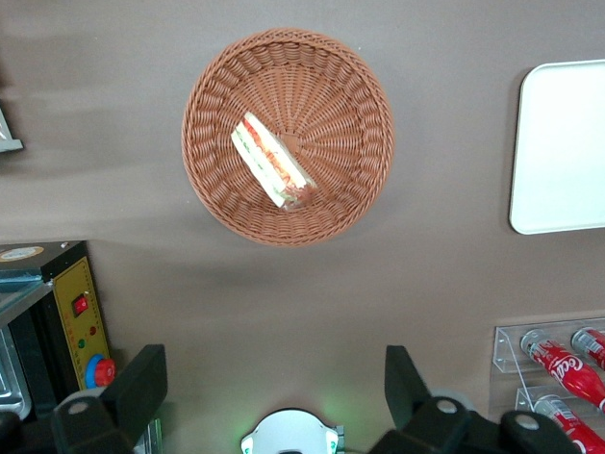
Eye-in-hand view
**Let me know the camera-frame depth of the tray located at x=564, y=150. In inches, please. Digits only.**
23.4

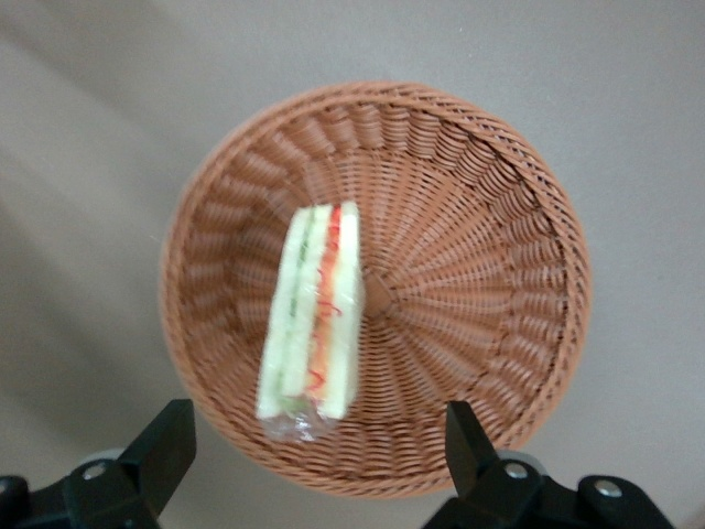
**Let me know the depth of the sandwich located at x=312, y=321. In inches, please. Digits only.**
10.0

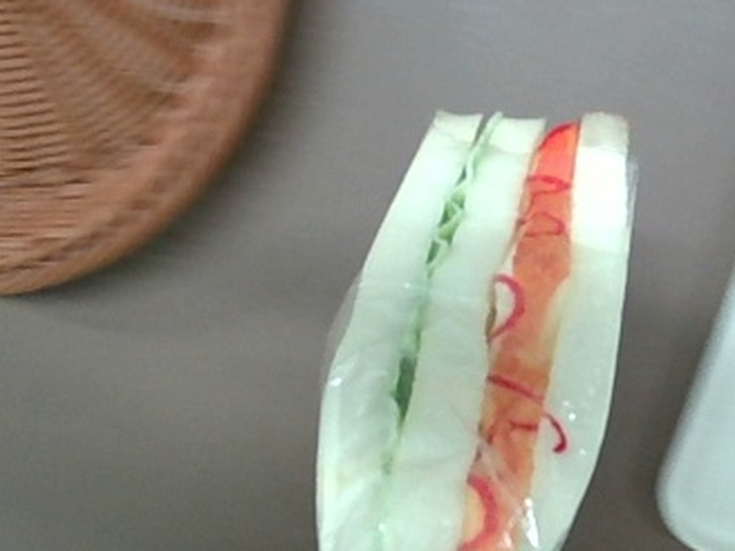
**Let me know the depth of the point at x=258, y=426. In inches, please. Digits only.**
17.1

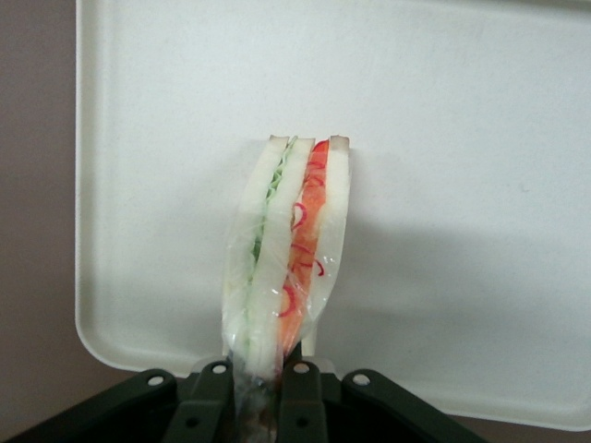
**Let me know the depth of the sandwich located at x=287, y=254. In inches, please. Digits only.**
5.4

